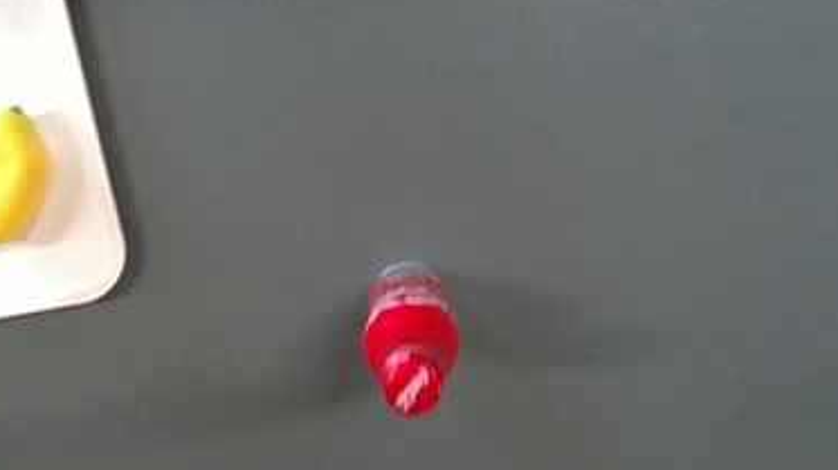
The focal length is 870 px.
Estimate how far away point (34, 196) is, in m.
0.527
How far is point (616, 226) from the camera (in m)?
0.558
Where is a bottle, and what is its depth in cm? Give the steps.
Location: (410, 333)
Endpoints: (362, 338), (457, 338)
Size in pixels = 457 − 362 = 95 px
Actual size ≈ 4.8 cm
Depth = focal length × actual size ÷ size in pixels = 870 × 4.8 ÷ 95 = 44.0 cm
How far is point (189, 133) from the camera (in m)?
0.546
